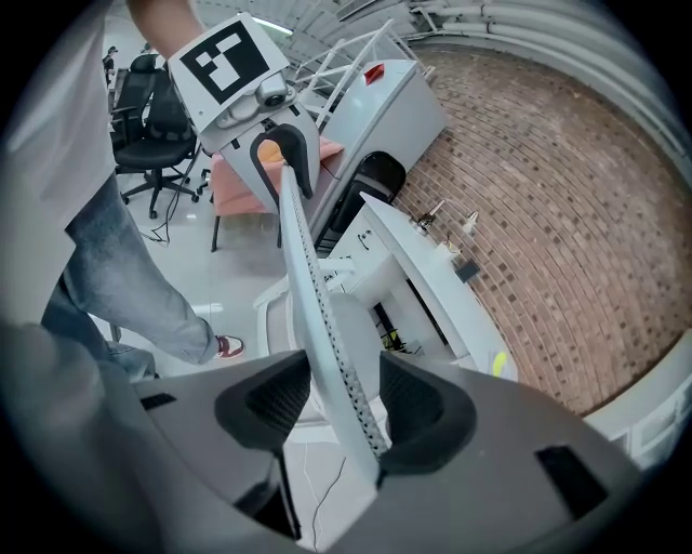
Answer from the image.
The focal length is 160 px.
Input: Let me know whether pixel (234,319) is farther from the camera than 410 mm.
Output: yes
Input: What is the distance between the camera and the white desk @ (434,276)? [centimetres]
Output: about 60.8 cm
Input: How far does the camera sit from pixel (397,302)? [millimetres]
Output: about 1162 mm
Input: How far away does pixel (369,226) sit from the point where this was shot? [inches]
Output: about 31.8 in
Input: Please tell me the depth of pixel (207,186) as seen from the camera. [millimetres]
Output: about 1145 mm
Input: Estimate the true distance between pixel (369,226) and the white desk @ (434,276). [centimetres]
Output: about 39.6 cm
